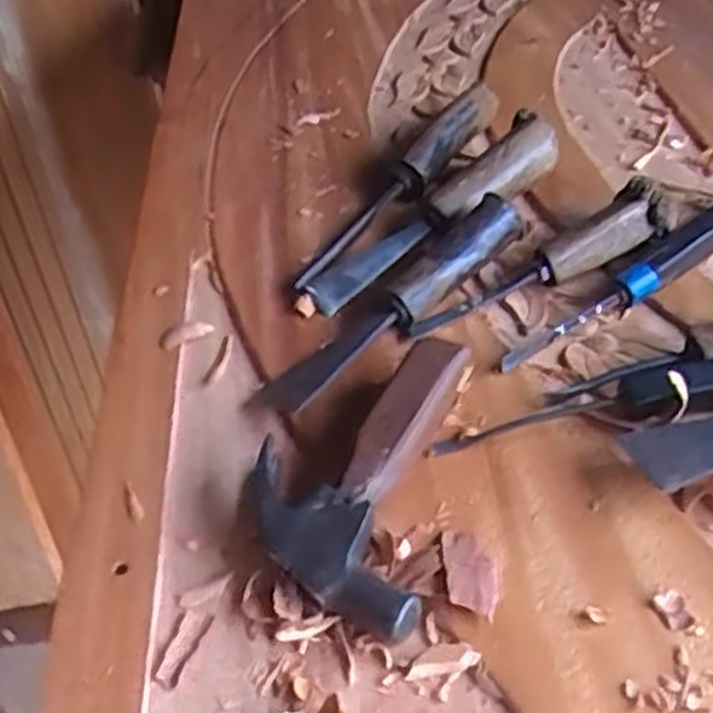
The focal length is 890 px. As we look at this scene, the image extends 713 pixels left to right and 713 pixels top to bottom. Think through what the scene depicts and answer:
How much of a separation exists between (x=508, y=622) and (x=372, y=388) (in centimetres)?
15.2

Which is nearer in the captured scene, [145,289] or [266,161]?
[145,289]

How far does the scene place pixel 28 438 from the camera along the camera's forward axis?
1.33m

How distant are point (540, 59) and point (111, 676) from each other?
585 millimetres

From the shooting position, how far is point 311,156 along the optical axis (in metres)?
0.65

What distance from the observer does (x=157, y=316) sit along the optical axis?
53.6 cm

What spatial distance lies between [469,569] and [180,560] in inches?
5.22

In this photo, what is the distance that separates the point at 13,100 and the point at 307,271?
2.623 feet

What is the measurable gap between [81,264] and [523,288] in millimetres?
936

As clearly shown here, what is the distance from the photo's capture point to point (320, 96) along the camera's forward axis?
0.72 meters

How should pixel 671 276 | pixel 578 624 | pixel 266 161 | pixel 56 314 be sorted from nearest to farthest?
pixel 578 624, pixel 671 276, pixel 266 161, pixel 56 314

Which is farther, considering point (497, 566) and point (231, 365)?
point (231, 365)

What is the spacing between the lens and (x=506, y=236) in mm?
521

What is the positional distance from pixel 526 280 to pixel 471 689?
238mm

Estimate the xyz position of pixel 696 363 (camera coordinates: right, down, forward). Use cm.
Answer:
(16.9, 0.3, 43.7)

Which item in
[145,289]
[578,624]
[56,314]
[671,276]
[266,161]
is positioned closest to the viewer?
[578,624]

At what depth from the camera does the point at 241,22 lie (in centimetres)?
84.8

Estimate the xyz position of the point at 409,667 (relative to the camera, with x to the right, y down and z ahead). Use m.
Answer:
(0.021, 0.124, 0.361)

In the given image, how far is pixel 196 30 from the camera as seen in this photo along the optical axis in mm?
836

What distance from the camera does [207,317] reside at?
1.773 feet

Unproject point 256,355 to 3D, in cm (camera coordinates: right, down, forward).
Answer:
(-5.7, -0.1, 50.9)

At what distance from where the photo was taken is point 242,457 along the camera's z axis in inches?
17.94
